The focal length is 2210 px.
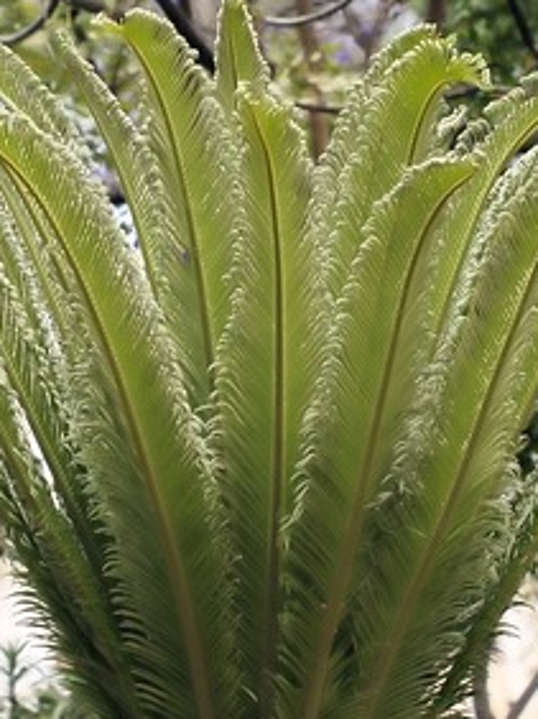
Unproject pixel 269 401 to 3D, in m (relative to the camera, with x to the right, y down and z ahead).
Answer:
(0.00, 0.11, 5.60)

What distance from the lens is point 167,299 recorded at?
6.03 meters

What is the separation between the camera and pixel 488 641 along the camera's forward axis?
233 inches

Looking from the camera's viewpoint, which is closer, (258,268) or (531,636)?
(258,268)

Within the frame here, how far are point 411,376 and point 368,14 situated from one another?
12.5 metres

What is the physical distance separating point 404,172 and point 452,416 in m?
0.63

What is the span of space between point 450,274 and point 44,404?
1.13 meters

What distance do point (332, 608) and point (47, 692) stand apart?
7.01 meters

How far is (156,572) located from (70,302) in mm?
775

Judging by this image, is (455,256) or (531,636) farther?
(531,636)

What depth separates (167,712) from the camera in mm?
5695

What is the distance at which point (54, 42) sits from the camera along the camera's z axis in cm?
628

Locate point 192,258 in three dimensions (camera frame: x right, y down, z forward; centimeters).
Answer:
(-21, -27, 593)

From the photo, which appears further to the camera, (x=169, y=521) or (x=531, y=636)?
(x=531, y=636)

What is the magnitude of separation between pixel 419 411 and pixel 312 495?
351mm

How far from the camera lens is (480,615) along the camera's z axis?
19.2 feet

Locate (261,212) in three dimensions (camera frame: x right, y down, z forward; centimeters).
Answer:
(-2, -36, 550)

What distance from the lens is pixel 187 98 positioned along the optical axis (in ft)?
19.0

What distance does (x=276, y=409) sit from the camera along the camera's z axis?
5.58 metres

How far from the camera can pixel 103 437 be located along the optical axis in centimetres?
563

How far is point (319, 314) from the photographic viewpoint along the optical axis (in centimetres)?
557
